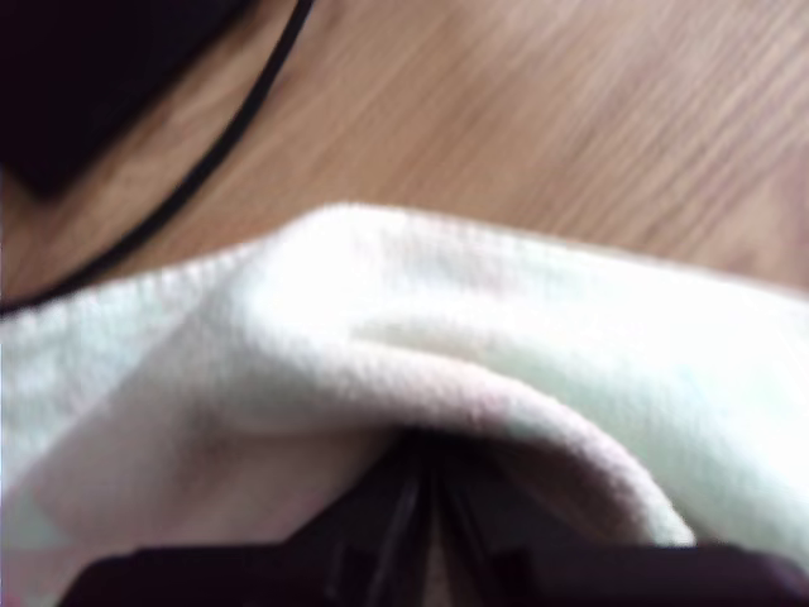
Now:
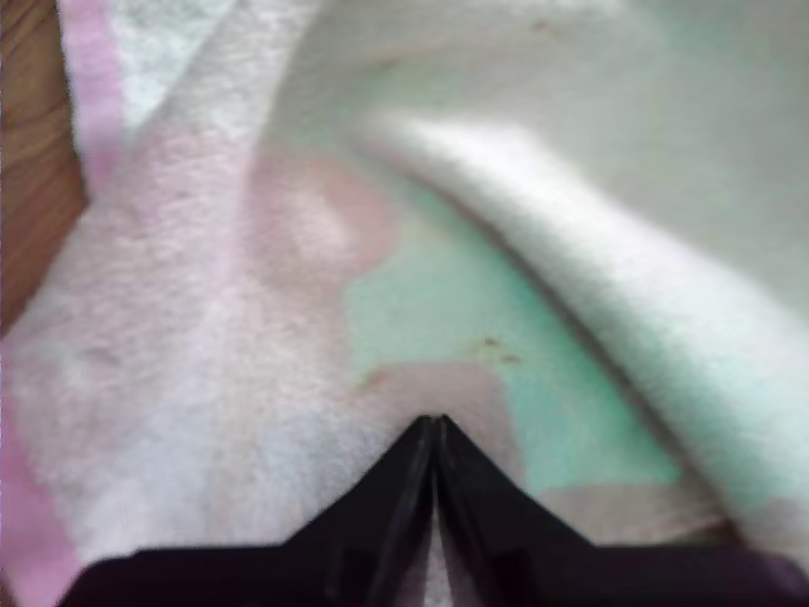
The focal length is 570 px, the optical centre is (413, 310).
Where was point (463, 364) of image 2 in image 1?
out of view
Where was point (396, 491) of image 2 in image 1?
on the gripper
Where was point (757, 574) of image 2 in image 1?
on the gripper
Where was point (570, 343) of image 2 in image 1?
out of view
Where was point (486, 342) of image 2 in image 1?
out of view
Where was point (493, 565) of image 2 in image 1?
on the gripper
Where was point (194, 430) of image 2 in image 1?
out of view
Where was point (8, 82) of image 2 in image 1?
out of view
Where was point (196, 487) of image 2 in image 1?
out of view
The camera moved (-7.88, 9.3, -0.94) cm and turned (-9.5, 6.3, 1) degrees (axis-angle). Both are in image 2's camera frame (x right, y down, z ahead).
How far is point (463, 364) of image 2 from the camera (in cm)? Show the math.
Same point in image 1: out of view, so can't triangulate
Depth ≈ 13.3 cm
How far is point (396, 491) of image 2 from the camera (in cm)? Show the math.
Same point in image 1: it moves with the camera, so can't triangulate
Depth ≈ 9.6 cm
